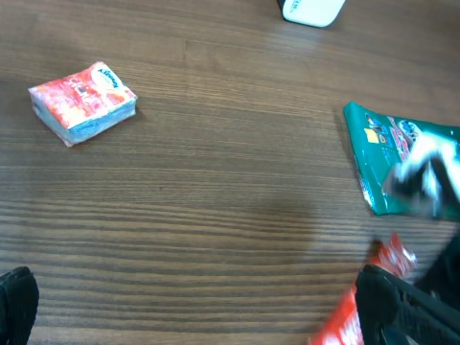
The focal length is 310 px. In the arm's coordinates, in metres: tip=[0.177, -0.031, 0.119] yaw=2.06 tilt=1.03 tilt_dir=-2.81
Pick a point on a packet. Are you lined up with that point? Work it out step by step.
Packet: at (394, 258)
Spot straight below the gripper: (146, 326)
Error right in the image ≈ 0.216 m
Error up in the image ≈ 0.059 m
Image right, in the arm's axes = (cos(yaw), sin(yaw)) = (cos(2.06), sin(2.06)) = (-0.470, 0.883)
Image up, in the arm's axes = (-sin(yaw), cos(yaw)) = (-0.883, -0.470)
Move = error right · image right + error up · image up = 0.216 · (-0.470, 0.883) + 0.059 · (-0.883, -0.470) = (-0.154, 0.163) m
Target = tip + move = (0.177, -0.031) + (-0.154, 0.163) = (0.023, 0.132) m
Distance to move = √((-0.154)² + 0.163²) = 0.224 m
Lined up (within 0.02 m)? 0.224 ≥ 0.02, so no
